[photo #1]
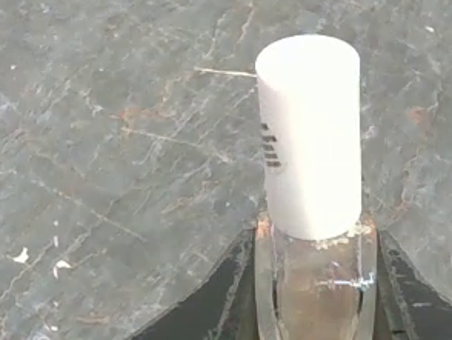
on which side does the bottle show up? right
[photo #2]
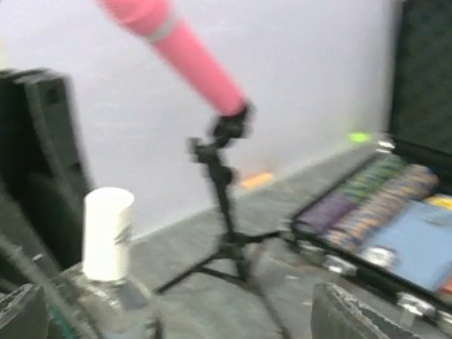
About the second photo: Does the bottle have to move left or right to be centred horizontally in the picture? right
